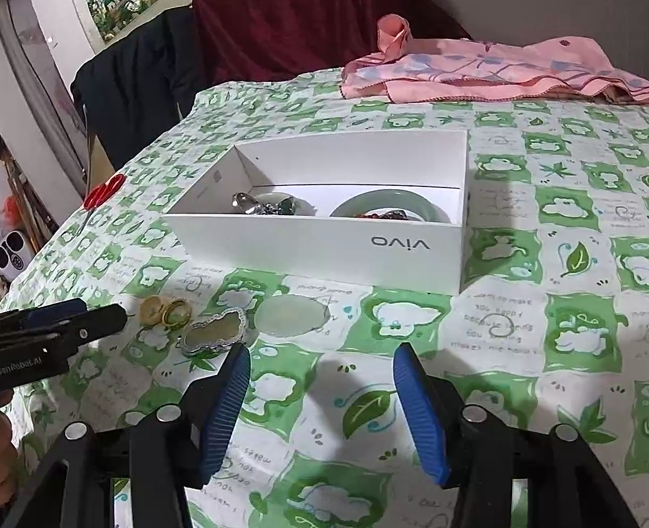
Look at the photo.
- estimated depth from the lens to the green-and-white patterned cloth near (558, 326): 12 centimetres
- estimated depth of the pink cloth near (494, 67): 34 centimetres
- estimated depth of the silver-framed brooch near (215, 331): 17 centimetres
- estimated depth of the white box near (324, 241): 16 centimetres
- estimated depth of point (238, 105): 54 centimetres
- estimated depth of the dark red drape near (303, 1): 46 centimetres
